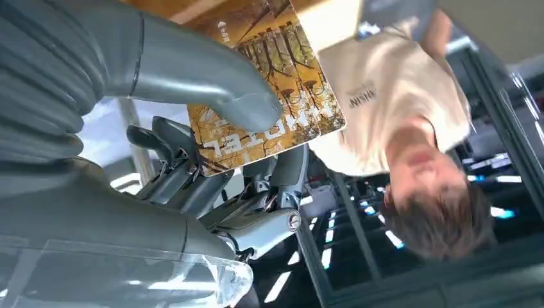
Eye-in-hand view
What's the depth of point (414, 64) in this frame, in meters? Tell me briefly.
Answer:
Looking through the camera, point (414, 64) is about 0.733m away.
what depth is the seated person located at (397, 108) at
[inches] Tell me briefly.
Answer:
From the lens, the seated person located at (397, 108) is about 28.4in away.
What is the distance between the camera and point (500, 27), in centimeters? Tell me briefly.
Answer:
The camera sees point (500, 27) at a depth of 20.7cm.
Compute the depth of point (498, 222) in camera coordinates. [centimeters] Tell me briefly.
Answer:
Point (498, 222) appears at a camera distance of 308.4cm.
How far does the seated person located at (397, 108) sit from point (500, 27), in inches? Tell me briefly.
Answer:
The distance separating point (500, 27) and the seated person located at (397, 108) is roughly 21.1in.
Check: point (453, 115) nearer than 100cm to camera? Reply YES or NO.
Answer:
YES.
